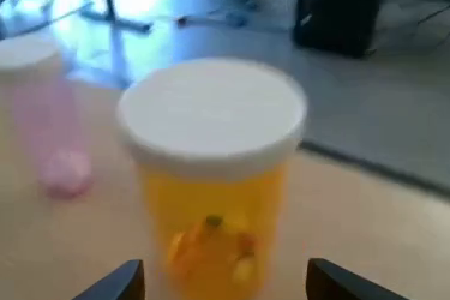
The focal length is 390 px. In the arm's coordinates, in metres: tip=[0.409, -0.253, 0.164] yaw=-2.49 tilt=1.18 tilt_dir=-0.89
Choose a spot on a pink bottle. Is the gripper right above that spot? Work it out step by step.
Pink bottle: pixel (23, 59)
Where the gripper would land: (233, 275)
Offset right in the image ≈ -0.065 m
Offset up in the image ≈ 0.060 m
Image right, in the arm's axes = (cos(yaw), sin(yaw)) = (cos(-2.49), sin(-2.49)) = (-0.795, -0.606)
Image up, in the arm's axes = (-sin(yaw), cos(yaw)) = (0.606, -0.795)
Move = offset right × image right + offset up × image up = -0.065 × (-0.795, -0.606) + 0.060 × (0.606, -0.795) = (0.088, -0.008) m
New position = tip + move = (0.409, -0.253) + (0.088, -0.008) = (0.497, -0.261) m
Distance to move = √(0.088² + (-0.008)²) = 0.088 m
Lined up (within 0.02 m)? 0.088 ≥ 0.02, so no
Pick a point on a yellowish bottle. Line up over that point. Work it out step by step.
Yellowish bottle: pixel (213, 115)
Where the gripper would land: (233, 275)
Offset right in the image ≈ -0.004 m
Offset up in the image ≈ 0.013 m
Image right, in the arm's axes = (cos(yaw), sin(yaw)) = (cos(-2.49), sin(-2.49)) = (-0.795, -0.606)
Image up, in the arm's axes = (-sin(yaw), cos(yaw)) = (0.606, -0.795)
Move = offset right × image right + offset up × image up = -0.004 × (-0.795, -0.606) + 0.013 × (0.606, -0.795) = (0.011, -0.008) m
New position = tip + move = (0.409, -0.253) + (0.011, -0.008) = (0.420, -0.261) m
Distance to move = √(0.011² + (-0.008)²) = 0.014 m
Already lined up (within 0.02 m)? 0.014 < 0.02, so yes
